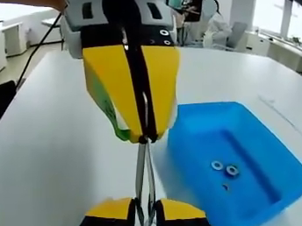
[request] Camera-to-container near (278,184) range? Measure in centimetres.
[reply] 17.8
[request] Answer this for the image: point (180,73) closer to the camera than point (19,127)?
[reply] no
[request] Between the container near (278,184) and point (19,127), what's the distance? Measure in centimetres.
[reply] 37.9
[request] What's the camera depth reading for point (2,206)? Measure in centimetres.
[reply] 13.2
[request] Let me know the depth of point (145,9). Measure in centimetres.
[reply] 11.4
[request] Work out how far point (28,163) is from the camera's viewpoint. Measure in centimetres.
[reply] 19.0
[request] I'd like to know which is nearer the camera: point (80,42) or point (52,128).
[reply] point (80,42)
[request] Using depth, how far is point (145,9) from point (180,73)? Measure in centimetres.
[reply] 37.4
